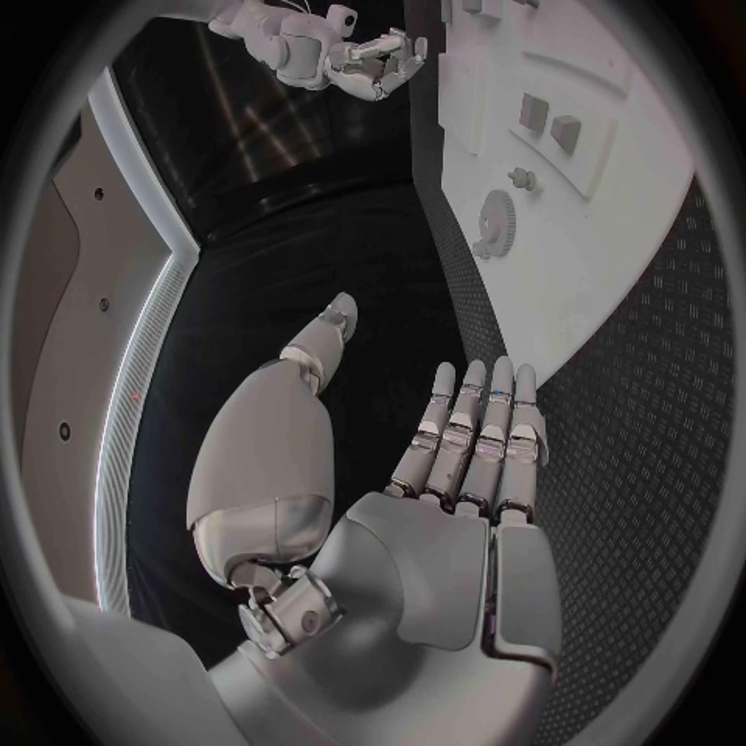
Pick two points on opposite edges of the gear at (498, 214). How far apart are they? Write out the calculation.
Physical size: about 6.7 cm
Edge pixels: (489, 258), (504, 191)
Size in the image = sqrt((504 - 489)^2 + (258 - 191)^2) = 69 px
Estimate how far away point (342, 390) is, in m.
0.791
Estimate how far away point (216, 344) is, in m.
0.939
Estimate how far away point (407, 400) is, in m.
0.755
